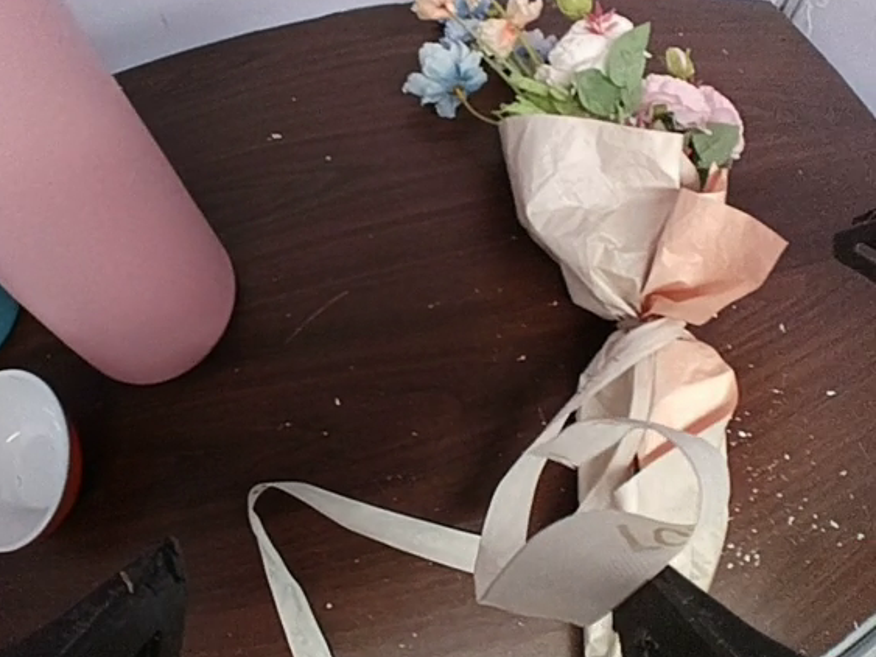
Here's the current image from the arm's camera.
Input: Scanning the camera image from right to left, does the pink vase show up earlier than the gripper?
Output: no
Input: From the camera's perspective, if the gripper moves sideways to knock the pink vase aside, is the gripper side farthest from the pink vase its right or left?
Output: right
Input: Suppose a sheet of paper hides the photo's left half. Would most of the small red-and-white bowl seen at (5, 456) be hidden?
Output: yes
